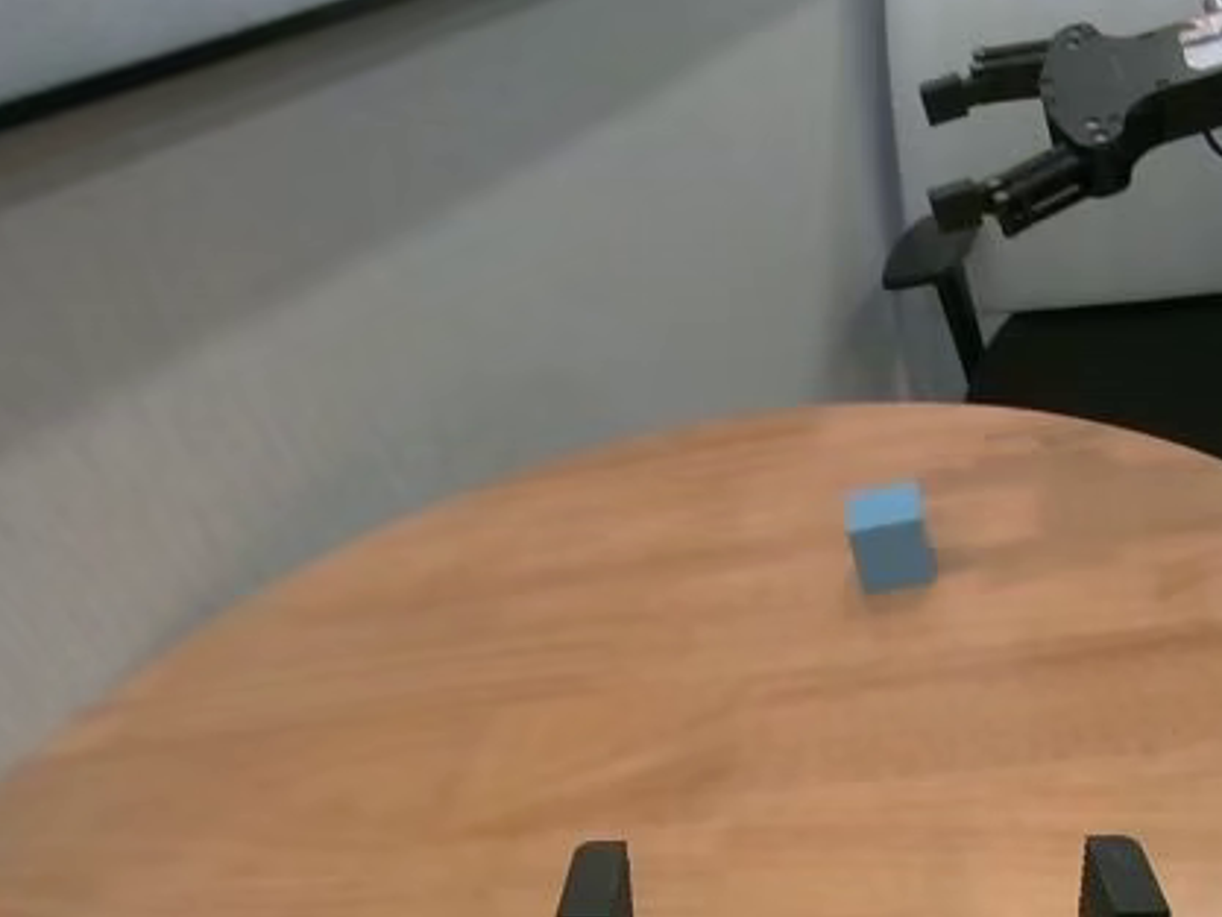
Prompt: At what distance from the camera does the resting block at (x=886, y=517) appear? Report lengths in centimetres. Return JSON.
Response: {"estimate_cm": 44.8}

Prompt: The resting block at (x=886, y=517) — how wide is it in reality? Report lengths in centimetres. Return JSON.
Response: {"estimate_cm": 2.9}

